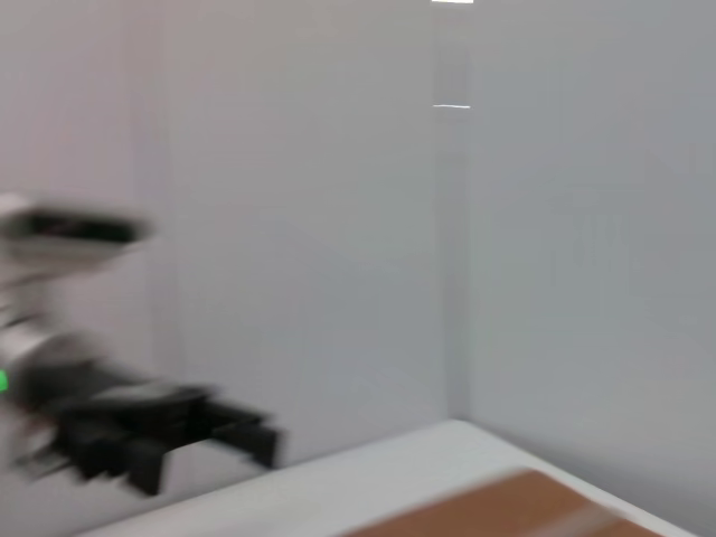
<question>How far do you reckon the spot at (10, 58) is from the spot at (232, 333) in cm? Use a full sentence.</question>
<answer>Measured in 3D, the distance from the spot at (10, 58) to the spot at (232, 333) is 34.8 cm.</answer>
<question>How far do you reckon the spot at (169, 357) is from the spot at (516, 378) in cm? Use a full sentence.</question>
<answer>Measured in 3D, the distance from the spot at (169, 357) to the spot at (516, 378) is 44.0 cm.</answer>
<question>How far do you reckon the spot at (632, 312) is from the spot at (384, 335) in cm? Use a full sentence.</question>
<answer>Measured in 3D, the distance from the spot at (632, 312) to the spot at (384, 335) is 30.1 cm.</answer>
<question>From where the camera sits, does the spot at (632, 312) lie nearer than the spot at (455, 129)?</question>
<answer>yes</answer>
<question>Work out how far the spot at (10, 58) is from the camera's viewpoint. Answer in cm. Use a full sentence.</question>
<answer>The distance from the camera to the spot at (10, 58) is 63.2 cm.</answer>
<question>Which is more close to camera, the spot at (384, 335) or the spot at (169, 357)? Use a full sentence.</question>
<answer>Out of the spot at (384, 335) and the spot at (169, 357), closest to the camera is the spot at (169, 357).</answer>
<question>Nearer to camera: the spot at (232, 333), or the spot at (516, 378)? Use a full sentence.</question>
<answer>Weighing the spot at (232, 333) against the spot at (516, 378) for camera distance, the nearer is the spot at (232, 333).</answer>
